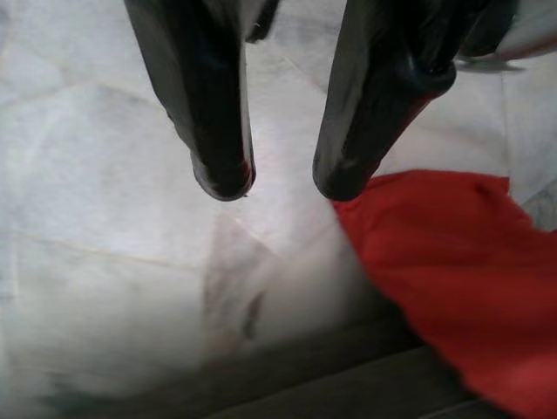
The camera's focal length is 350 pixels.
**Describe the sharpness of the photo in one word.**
Blurry

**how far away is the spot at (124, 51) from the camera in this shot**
It's 22.3 in away.

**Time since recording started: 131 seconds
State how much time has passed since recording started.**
131 seconds have passed since recording started.

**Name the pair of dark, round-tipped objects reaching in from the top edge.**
gripper fingers

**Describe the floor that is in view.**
It is a pale, marble-like floor with faint veins and darker patches.

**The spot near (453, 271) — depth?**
Its depth is about 15.8 in.

